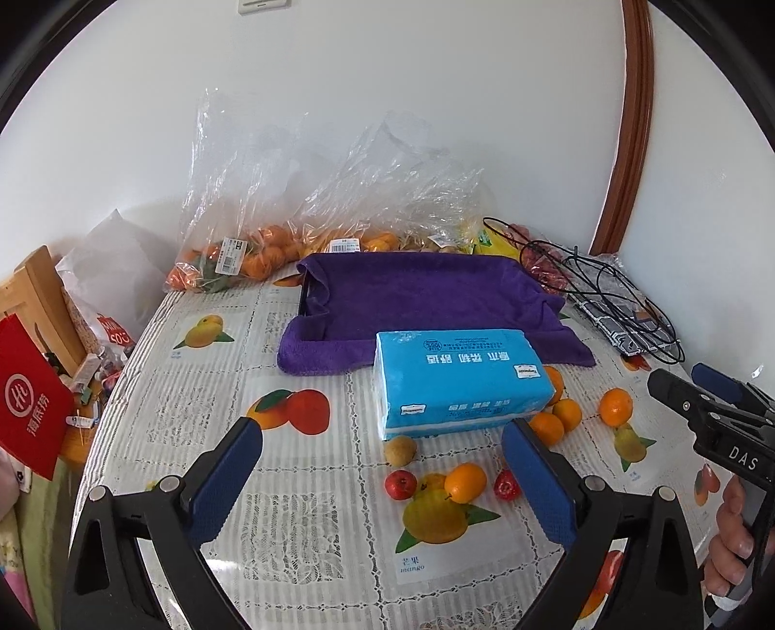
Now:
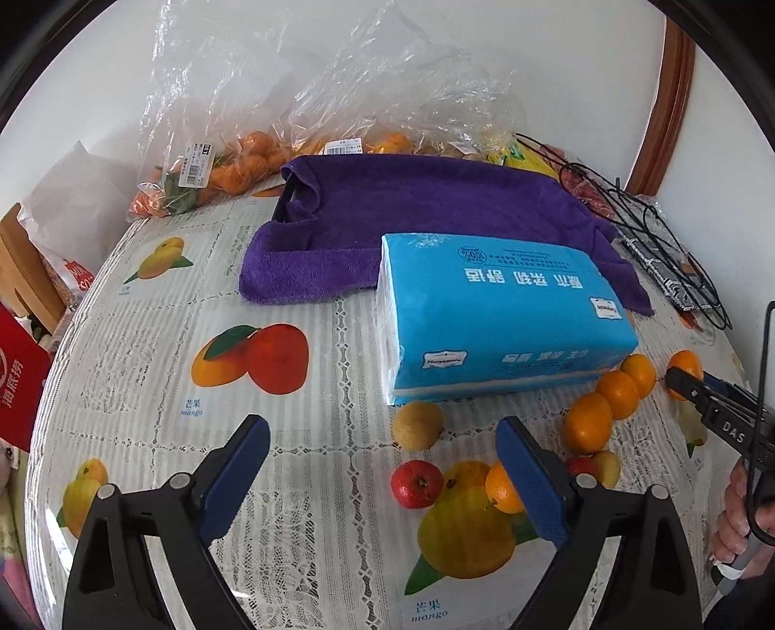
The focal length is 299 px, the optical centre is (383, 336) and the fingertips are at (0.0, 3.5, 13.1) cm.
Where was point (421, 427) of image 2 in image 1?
[402, 451]
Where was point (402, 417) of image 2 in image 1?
[390, 445]
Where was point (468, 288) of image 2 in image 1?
[428, 367]
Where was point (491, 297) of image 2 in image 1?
[442, 372]
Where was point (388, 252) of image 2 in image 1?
[380, 345]
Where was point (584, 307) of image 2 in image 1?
[508, 372]
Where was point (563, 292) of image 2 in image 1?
[493, 364]
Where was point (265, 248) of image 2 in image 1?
[296, 338]
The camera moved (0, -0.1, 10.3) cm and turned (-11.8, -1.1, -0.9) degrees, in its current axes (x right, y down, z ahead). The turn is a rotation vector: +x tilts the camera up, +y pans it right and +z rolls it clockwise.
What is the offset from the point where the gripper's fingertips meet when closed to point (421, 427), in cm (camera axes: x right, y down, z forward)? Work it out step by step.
Match in image 1: (402, 451)
Lens distortion: too large to triangulate
Depth ≈ 13.8 cm
Right of the camera ≈ 1.8 cm
Down from the camera ≈ 4.4 cm
From the fingertips = (right, down, depth) - fingertips = (1.8, 4.4, 13.8) - (0.0, 3.5, 13.1) = (1.8, 0.9, 0.7) cm
Would the fingertips close on that exact spot? maybe
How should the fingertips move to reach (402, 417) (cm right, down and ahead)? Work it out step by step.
Match in image 1: (390, 445)
Lens distortion: too large to triangulate
Depth ≈ 14.2 cm
Right of the camera = (x - centre x) * depth / focal length = (402 - 383) * 14.2 / 299 = 0.9 cm
Down from the camera = (y - centre y) * depth / focal length = (417 - 336) * 14.2 / 299 = 3.8 cm
From the fingertips = (right, down, depth) - fingertips = (0.9, 3.8, 14.2) - (0.0, 3.5, 13.1) = (0.9, 0.3, 1.1) cm
Would the fingertips close on that exact spot? maybe
